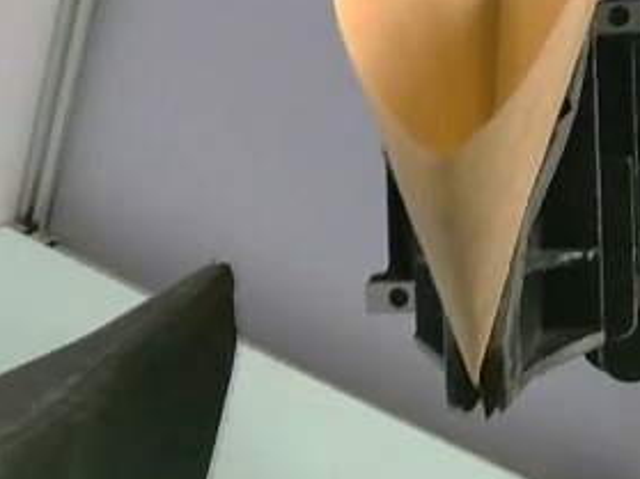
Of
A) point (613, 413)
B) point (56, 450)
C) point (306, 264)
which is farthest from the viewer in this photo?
point (306, 264)

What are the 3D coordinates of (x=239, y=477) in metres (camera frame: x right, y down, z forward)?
(-0.065, 0.204, 0.809)

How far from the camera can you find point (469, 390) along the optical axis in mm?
178

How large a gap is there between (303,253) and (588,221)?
74.2 cm

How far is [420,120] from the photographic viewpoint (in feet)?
0.457

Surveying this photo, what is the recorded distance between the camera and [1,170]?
0.983 metres

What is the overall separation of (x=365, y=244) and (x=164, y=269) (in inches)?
9.60

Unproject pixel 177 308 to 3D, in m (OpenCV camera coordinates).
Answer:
(-0.019, 0.009, 0.129)

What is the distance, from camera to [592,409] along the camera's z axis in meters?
0.919

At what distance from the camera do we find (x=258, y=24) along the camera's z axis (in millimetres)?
889

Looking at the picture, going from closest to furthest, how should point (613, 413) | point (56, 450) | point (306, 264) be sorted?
point (56, 450) < point (613, 413) < point (306, 264)

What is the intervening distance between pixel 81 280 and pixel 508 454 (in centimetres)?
48.6

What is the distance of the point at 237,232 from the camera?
39.13 inches

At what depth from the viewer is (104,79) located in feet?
3.210

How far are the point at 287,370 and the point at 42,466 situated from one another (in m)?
0.861

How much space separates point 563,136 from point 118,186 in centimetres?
85.1

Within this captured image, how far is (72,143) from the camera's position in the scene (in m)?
1.025

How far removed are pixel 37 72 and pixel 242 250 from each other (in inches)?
10.80

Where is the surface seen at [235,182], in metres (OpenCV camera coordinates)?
(-0.086, -0.061, 0.970)

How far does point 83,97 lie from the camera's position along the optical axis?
997 millimetres

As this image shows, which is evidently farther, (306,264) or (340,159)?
(306,264)

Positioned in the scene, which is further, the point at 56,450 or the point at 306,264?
the point at 306,264
